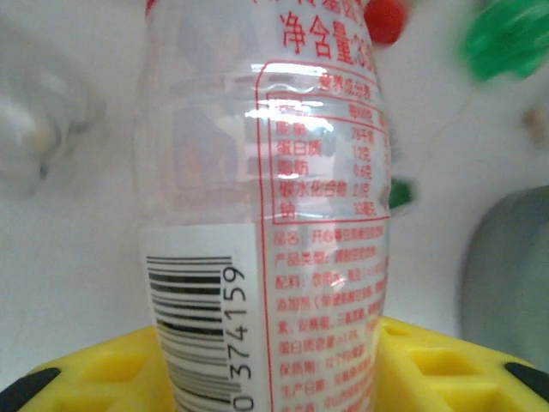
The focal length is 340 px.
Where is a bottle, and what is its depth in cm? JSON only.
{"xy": [263, 143], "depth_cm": 5.6}
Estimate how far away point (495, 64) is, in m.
0.27
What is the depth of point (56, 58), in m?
0.18
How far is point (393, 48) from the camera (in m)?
0.26
